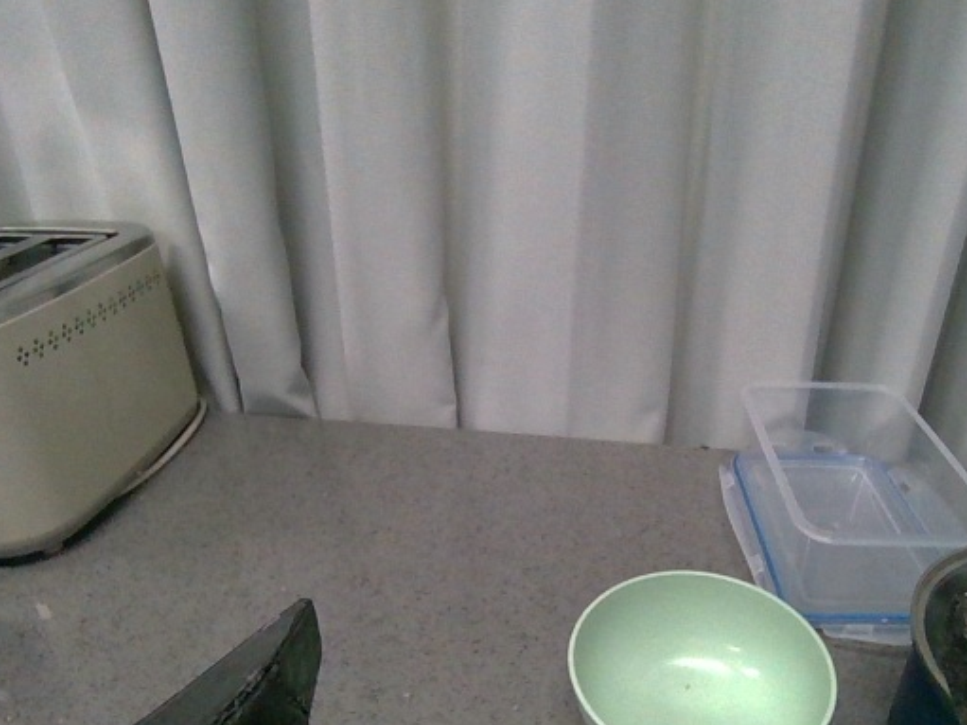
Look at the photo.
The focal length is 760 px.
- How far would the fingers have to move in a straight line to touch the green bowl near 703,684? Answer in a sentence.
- From the end effector fingertips to the green bowl near 703,684 it is 35.9 centimeters.
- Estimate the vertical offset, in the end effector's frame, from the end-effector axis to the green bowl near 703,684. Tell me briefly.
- Move the gripper 26.4 centimeters down.
